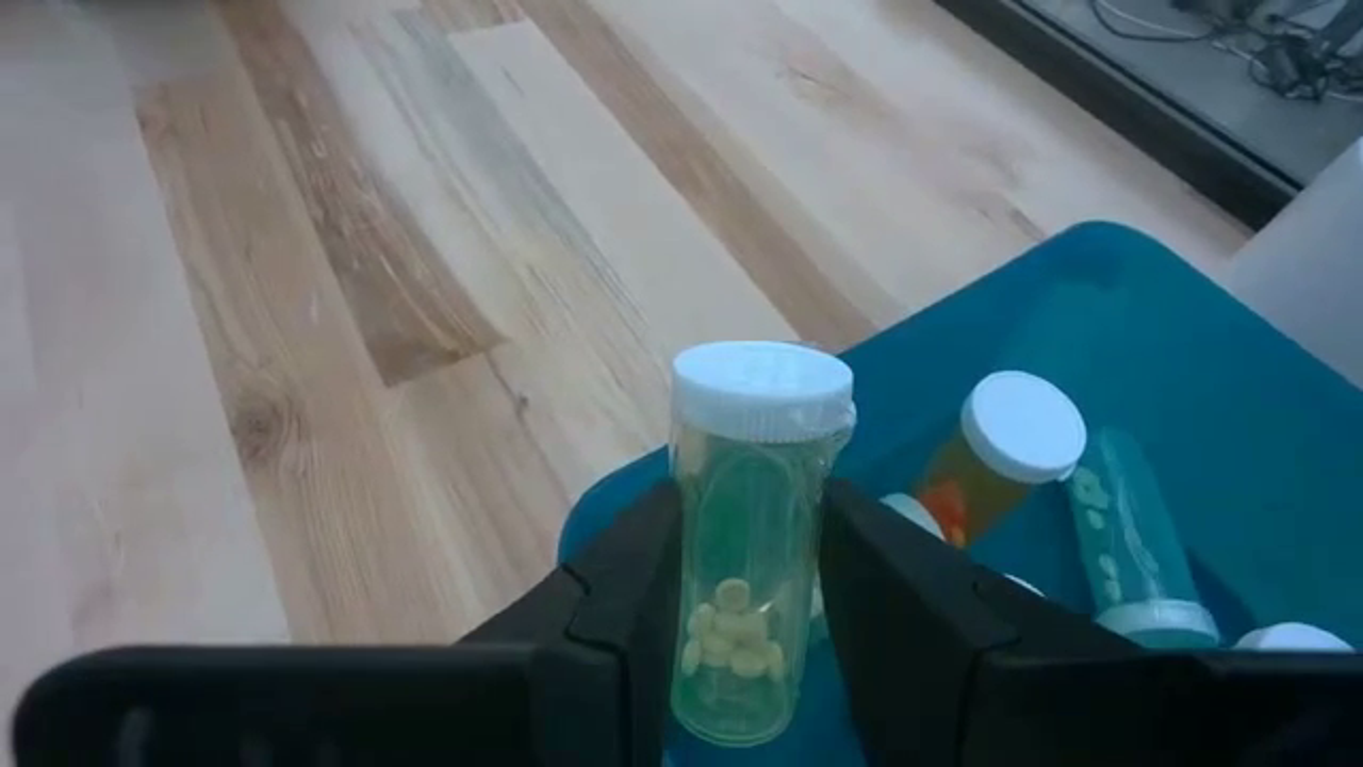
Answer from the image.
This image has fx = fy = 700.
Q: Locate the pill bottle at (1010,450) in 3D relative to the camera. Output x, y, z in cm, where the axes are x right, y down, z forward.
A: (7.0, 1.4, 15.0)
